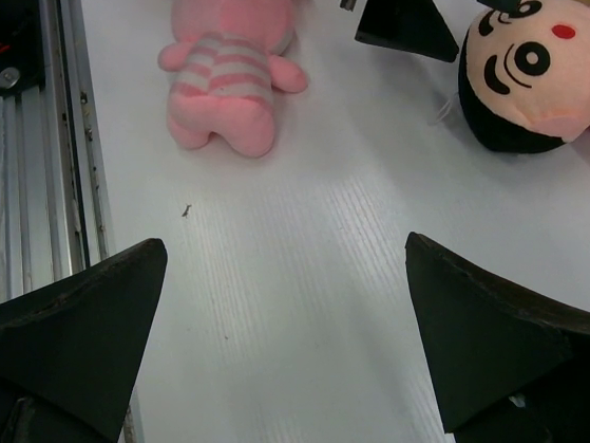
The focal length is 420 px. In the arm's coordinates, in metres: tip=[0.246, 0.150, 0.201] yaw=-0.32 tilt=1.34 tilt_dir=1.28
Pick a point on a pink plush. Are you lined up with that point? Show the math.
Pink plush: pixel (231, 8)
Spot straight below the gripper: (328, 324)
Offset right in the picture ≈ -0.065 m
Offset up in the picture ≈ 0.248 m
Picture right, in the arm's axes = (cos(yaw), sin(yaw)) = (cos(-0.32), sin(-0.32)) = (0.949, -0.315)
Picture up, in the arm's axes = (-sin(yaw), cos(yaw)) = (0.315, 0.949)
Move = offset right × picture right + offset up × picture up = -0.065 × (0.949, -0.315) + 0.248 × (0.315, 0.949) = (0.016, 0.256) m
Goal = tip + move = (0.246, 0.150) + (0.016, 0.256) = (0.262, 0.406) m
Length of the move = √(0.016² + 0.256²) = 0.256 m
Lined up (within 0.02 m)? 0.256 ≥ 0.02, so no
